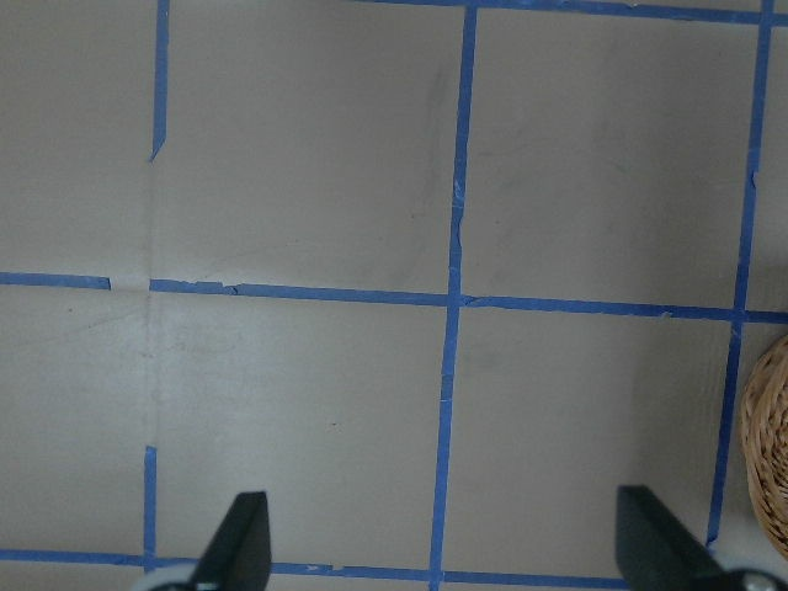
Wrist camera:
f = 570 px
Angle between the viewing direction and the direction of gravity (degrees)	5
